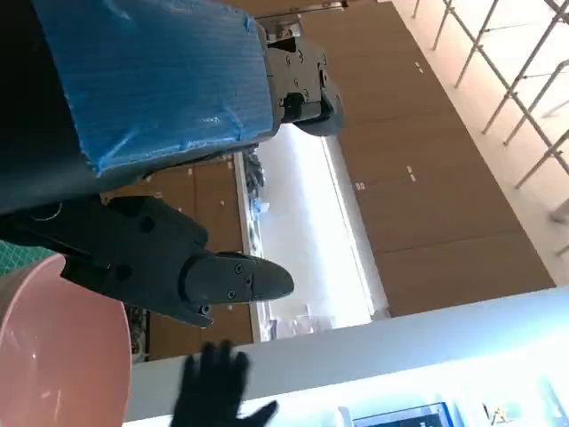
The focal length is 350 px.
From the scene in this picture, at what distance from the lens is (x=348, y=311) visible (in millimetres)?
1927

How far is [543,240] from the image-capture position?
2126 millimetres

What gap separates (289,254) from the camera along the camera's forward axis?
7.007 ft

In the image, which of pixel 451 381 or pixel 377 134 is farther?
pixel 377 134

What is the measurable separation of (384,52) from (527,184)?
1340mm

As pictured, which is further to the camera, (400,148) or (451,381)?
(400,148)

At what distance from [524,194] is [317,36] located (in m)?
1.838

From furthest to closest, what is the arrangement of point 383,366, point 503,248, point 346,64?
point 346,64, point 503,248, point 383,366

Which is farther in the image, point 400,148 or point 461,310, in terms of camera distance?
point 400,148

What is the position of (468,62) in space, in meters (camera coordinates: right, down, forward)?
(1.459, -1.209, 2.730)

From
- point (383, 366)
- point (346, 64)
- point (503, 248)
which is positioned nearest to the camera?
point (383, 366)

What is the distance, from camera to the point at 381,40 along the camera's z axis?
8.427 feet

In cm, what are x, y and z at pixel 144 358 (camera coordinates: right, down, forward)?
(-64.9, 66.9, 161.8)

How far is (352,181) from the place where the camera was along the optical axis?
2022mm

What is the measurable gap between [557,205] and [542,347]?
1.681 meters

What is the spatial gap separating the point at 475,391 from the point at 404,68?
6.792ft

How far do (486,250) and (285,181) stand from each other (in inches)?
50.44

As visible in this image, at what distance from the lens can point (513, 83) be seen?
2.505 meters

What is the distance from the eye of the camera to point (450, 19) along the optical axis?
297.9 cm

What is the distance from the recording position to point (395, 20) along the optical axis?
104.90 inches

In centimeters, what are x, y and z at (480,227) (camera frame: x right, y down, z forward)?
(103.6, 6.1, 182.0)

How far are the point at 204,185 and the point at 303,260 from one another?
2.512 feet

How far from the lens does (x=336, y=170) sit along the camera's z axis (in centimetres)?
216.3
